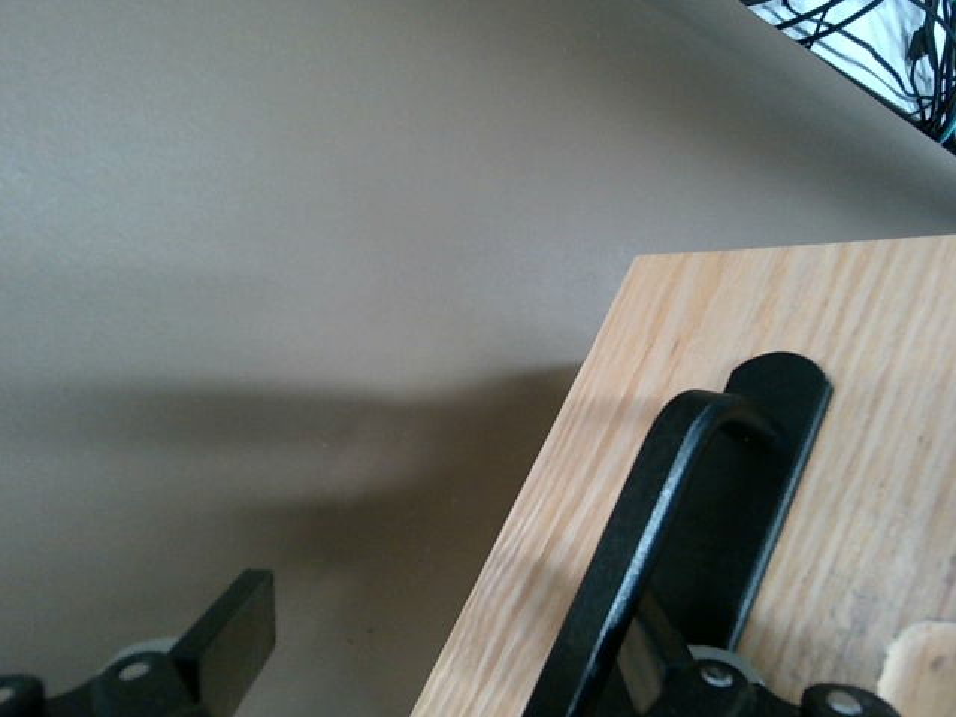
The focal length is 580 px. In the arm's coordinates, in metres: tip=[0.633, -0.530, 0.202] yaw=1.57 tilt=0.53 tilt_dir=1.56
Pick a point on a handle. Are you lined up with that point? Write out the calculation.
Handle: pixel (659, 553)
Where the gripper would land: (285, 410)
Gap right in the picture ~ 0.028 m
Gap up in the picture ~ 0.016 m (measured parallel to the ground, though from here the point appears below the landing spot)
Picture right, in the arm's axes = (cos(yaw), sin(yaw)) = (cos(1.57), sin(1.57)) = (0.001, 1.000)
Picture up, in the arm's axes = (-sin(yaw), cos(yaw)) = (-1.000, 0.001)
Move = gap right * picture right + gap up * picture up = 0.028 * (0.001, 1.000) + 0.016 * (-1.000, 0.001) = (-0.016, 0.028) m
Goal = tip + move = (0.633, -0.530) + (-0.016, 0.028) = (0.617, -0.502) m
Distance to move = sqrt((-0.016)**2 + 0.028**2) = 0.032 m
Lined up (within 0.02 m)? 0.032 >= 0.02, so no
